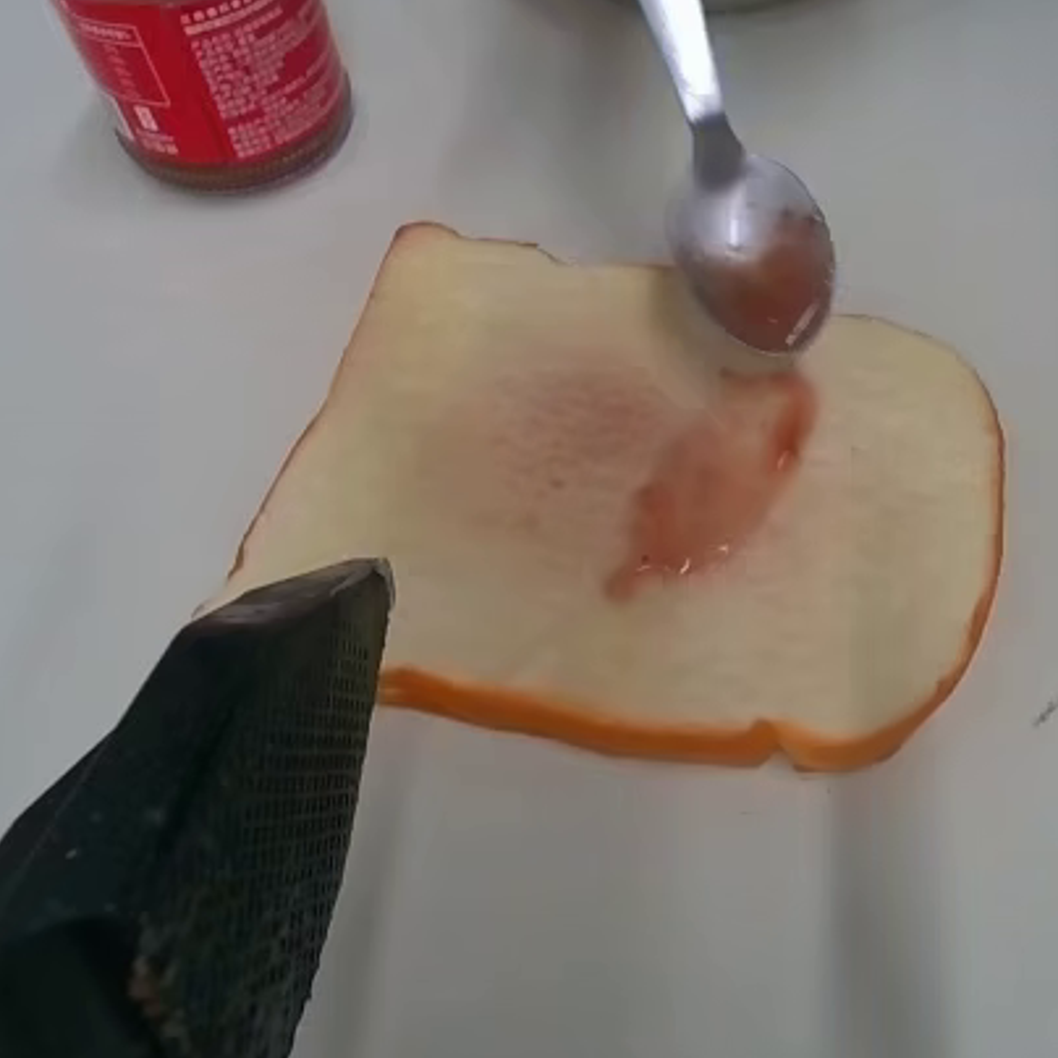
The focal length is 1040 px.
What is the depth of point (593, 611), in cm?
17.7
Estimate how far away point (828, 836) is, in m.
0.166
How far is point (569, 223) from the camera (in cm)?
24.3
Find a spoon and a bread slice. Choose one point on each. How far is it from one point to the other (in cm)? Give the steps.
Spoon: pixel (747, 229), depth ≈ 18.7 cm
Bread slice: pixel (525, 438), depth ≈ 19.4 cm
Gap across the image ≈ 5.6 cm
Depth gap = 19.4 - 18.7 = 0.7 cm
Total distance = √(gap across the image² + depth gap²) = √(5.6² + 0.7²) = 5.6 cm
